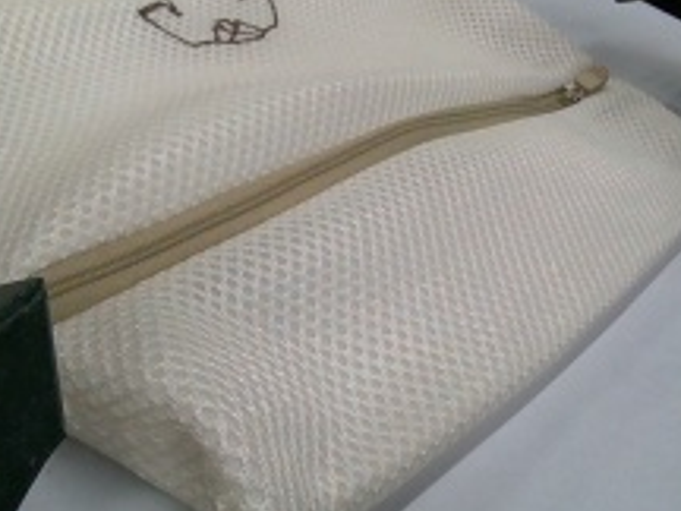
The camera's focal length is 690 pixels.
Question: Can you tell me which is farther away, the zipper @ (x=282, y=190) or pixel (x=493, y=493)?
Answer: The zipper @ (x=282, y=190).

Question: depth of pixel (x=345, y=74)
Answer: 9.9 inches.

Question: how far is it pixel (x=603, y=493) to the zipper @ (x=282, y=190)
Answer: 4.7 inches.

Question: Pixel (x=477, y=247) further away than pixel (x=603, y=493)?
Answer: Yes.

